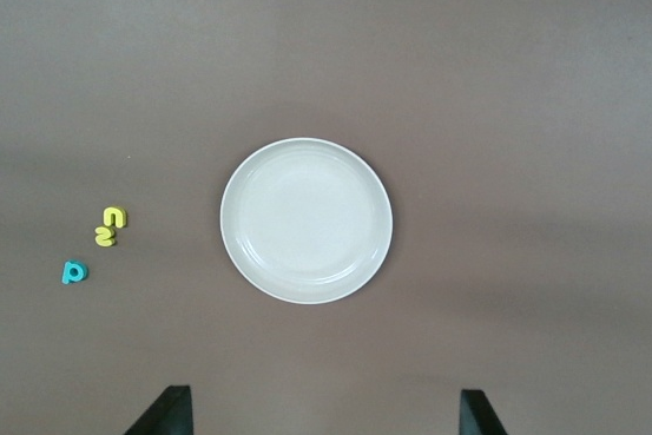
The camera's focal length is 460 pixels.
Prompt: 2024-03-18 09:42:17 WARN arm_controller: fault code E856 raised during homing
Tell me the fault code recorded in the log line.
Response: E856

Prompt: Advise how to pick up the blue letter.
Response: Pinch it gently by its sides.

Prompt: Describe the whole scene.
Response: A round, pale plate sits near the middle of a plain brownish-grey surface. To its left are three small letter-shaped pieces, two yellow and one blue. Two dark gripper fingers show at the bottom edge.

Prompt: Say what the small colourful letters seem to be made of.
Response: Plastic or foam, by the look of it.

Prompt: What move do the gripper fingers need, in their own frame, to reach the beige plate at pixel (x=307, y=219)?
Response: 0.049 m to the left; 0.031 m up; 0.389 m forward

